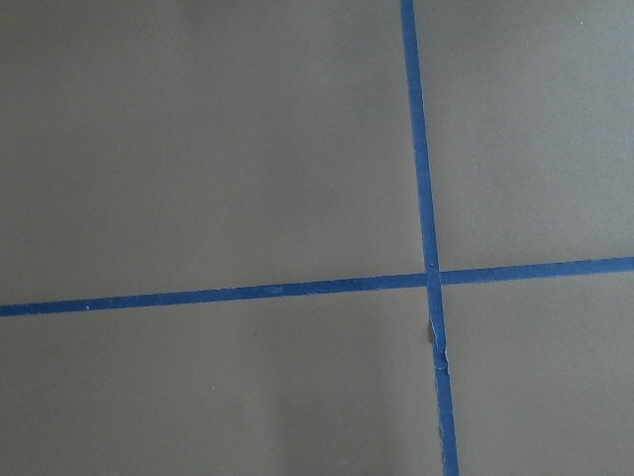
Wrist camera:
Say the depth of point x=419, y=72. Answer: 35.5 centimetres
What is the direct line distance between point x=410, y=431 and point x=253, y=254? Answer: 17.8 centimetres
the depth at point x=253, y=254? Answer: 36.6 centimetres
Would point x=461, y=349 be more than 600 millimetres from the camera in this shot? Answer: no
